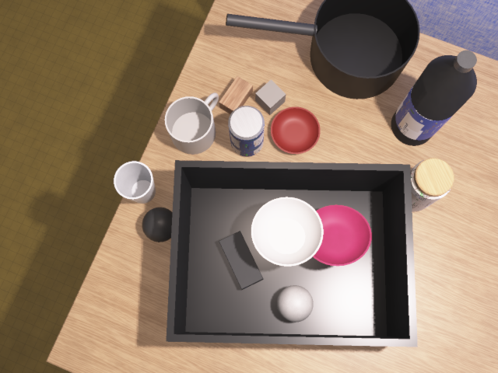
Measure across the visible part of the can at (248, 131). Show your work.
True size: about 6.2 cm
Edge pixels: (229, 131), (263, 131)
Size in the image = 263 - 229 = 34 px
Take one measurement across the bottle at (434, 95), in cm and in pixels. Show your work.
True size: about 8.4 cm
Edge pixels: (418, 79), (453, 113)
Size in the image = sqrt((453 - 418)^2 + (113 - 79)^2) = 49 px
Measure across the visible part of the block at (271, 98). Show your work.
True size: about 4.9 cm
Edge pixels: (261, 88), (279, 106)
Size in the image = sqrt((279 - 261)^2 + (106 - 88)^2) = 25 px
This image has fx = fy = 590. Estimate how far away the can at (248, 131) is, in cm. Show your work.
Depth = focal length * true size / size in the image = 590 * 6.2 / 34 = 107.6 cm
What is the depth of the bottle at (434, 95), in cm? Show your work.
Depth = focal length * true size / size in the image = 590 * 8.4 / 49 = 101.1 cm
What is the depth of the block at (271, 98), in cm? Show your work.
Depth = focal length * true size / size in the image = 590 * 4.9 / 25 = 115.6 cm
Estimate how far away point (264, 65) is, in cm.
122.5
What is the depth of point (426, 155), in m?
1.180
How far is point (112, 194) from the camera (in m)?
2.125
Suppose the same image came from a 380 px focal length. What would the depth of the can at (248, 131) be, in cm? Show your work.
Depth = focal length * true size / size in the image = 380 * 6.2 / 34 = 69.3 cm
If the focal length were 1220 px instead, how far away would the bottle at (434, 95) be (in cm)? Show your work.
Depth = focal length * true size / size in the image = 1220 * 8.4 / 49 = 209.1 cm
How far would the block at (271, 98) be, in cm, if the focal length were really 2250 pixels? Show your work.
Depth = focal length * true size / size in the image = 2250 * 4.9 / 25 = 441.0 cm
